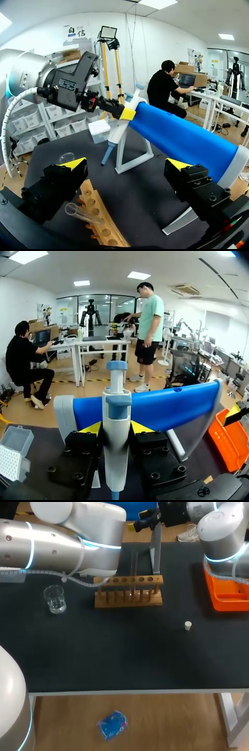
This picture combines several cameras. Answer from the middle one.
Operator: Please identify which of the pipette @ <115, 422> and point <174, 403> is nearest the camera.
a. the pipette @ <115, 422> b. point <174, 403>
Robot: a. the pipette @ <115, 422>
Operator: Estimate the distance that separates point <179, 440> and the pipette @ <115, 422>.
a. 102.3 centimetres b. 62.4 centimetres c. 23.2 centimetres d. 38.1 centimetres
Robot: d. 38.1 centimetres
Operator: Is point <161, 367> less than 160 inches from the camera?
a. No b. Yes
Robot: b. Yes
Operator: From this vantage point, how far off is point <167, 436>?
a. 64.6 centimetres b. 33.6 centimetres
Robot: b. 33.6 centimetres
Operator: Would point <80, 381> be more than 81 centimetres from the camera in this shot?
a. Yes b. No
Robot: a. Yes
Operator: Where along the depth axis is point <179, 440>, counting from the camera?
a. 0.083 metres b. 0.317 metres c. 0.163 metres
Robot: b. 0.317 metres
